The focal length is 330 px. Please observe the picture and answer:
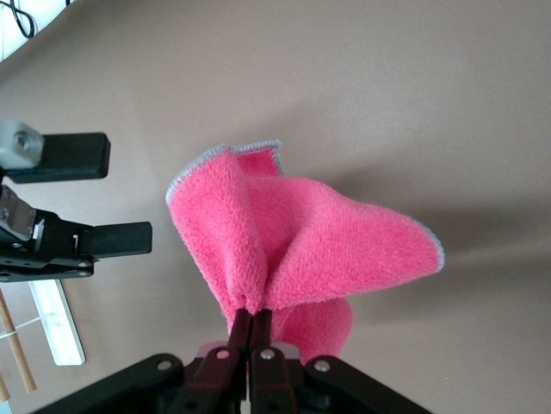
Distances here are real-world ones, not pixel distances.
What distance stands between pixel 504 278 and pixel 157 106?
510mm

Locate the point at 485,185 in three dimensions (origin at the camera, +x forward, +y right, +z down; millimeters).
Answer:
(338, 213, -24)

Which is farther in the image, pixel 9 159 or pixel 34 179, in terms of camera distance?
pixel 34 179

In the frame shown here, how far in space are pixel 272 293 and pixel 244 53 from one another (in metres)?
0.375

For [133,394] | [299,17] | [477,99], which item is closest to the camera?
[133,394]

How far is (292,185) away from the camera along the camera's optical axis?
181 millimetres

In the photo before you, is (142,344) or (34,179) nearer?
(34,179)

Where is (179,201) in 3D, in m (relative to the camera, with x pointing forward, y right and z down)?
(0.154, -0.045, -0.003)

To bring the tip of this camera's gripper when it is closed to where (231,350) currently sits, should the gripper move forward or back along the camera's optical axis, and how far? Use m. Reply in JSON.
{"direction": "back", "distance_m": 0.043}

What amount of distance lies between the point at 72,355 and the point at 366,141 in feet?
2.486

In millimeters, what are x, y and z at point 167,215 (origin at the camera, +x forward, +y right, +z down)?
(538, -178, 11)

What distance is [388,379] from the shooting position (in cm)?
41.8

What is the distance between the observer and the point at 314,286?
0.495ft

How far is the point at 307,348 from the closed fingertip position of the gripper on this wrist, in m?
0.030

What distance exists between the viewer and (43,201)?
693 millimetres

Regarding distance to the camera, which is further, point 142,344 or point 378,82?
point 142,344

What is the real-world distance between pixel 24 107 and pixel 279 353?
2.597ft

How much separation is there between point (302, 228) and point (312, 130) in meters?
0.268

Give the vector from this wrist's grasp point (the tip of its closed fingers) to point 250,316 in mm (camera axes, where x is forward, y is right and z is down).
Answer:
(-14, -2, -11)

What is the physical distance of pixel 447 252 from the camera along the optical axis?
36.4 centimetres

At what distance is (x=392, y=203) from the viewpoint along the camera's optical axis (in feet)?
1.252

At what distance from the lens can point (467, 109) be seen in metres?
0.334

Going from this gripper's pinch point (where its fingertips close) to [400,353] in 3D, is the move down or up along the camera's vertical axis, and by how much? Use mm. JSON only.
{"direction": "down", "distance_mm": 117}

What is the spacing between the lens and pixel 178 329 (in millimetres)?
570

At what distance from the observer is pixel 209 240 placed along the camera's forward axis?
0.502 ft

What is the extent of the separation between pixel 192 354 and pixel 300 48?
499 millimetres

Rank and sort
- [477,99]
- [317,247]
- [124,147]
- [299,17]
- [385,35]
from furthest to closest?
[124,147] → [299,17] → [385,35] → [477,99] → [317,247]
